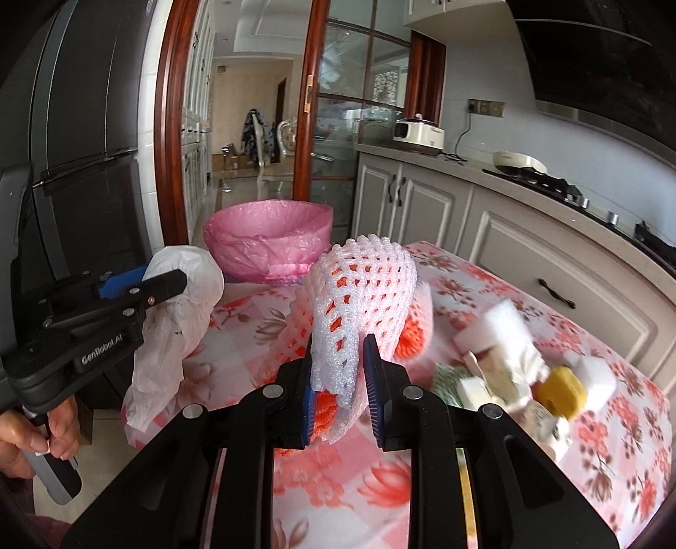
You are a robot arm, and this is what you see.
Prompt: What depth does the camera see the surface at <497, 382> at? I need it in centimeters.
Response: 22.4 cm

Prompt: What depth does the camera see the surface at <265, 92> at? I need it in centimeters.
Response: 435.4 cm

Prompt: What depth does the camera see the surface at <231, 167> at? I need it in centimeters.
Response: 475.8 cm

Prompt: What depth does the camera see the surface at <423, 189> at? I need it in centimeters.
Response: 90.2 cm

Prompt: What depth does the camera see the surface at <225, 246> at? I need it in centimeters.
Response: 38.6 cm

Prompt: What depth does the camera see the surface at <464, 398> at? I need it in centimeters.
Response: 20.0 cm

